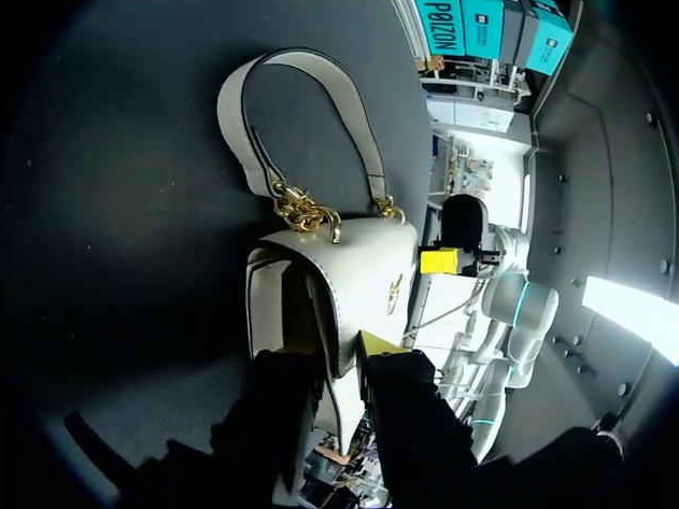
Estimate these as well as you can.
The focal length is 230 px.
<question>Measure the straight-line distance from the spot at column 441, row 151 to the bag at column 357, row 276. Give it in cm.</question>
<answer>They're about 515.1 cm apart.</answer>
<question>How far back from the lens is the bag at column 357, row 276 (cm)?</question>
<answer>Looks like 10.4 cm.</answer>
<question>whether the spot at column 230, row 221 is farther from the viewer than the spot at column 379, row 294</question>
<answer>No.</answer>
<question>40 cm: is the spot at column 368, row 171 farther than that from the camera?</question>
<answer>No.</answer>
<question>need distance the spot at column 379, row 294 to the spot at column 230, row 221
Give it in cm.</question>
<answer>roughly 8.8 cm</answer>
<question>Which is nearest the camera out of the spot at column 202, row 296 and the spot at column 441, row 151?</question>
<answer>It looks like the spot at column 202, row 296 is nearer.</answer>
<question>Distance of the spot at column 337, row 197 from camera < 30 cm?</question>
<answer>Yes.</answer>
